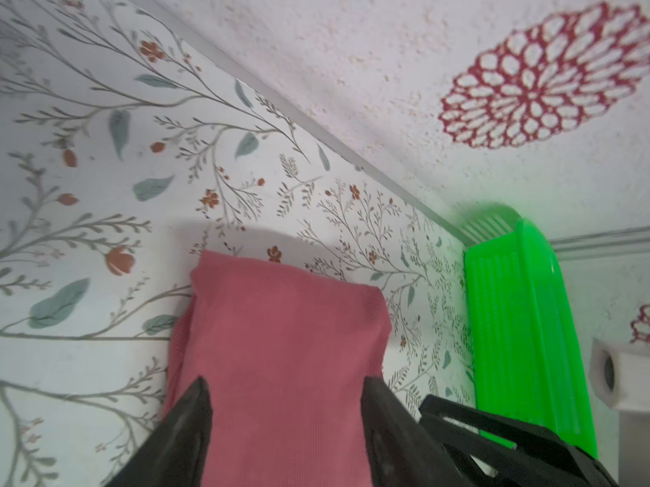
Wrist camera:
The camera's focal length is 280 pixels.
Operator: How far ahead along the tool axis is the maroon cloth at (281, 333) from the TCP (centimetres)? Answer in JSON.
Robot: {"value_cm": 8.5}
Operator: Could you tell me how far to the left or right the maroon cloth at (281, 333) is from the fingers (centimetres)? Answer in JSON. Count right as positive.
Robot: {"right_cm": -1.0}
